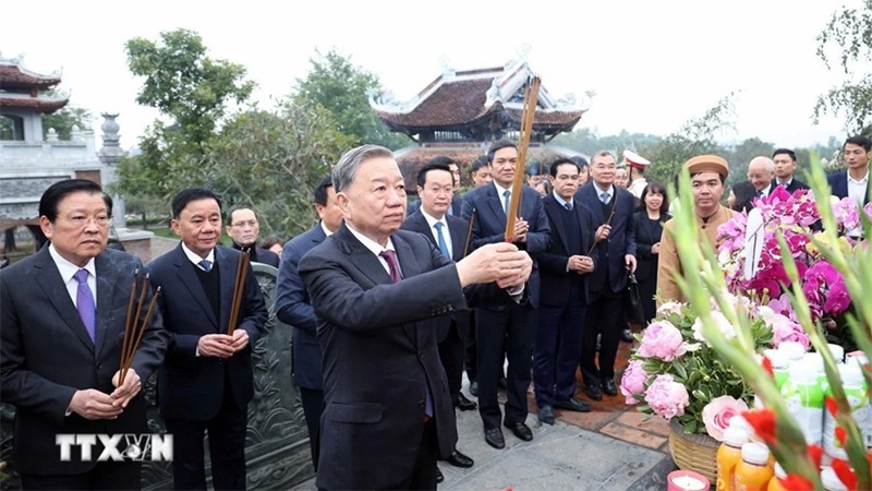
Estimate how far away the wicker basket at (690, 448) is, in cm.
157.5
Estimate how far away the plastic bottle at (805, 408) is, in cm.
118.9
